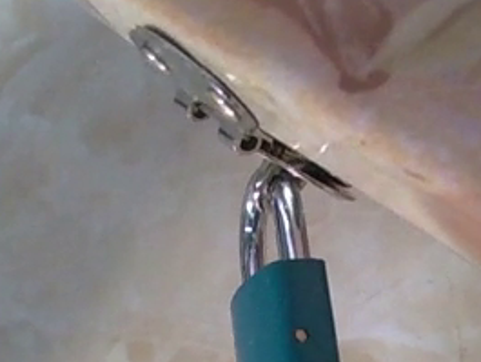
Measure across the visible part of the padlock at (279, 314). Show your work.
True span ≈ 1.4 cm
Endpoints: (232, 321), (331, 308)
Span in the image = √((331 - 232)² + (321 - 308)²) = 100 px
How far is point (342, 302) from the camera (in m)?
0.154
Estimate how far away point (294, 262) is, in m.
0.097
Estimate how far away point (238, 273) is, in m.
0.172
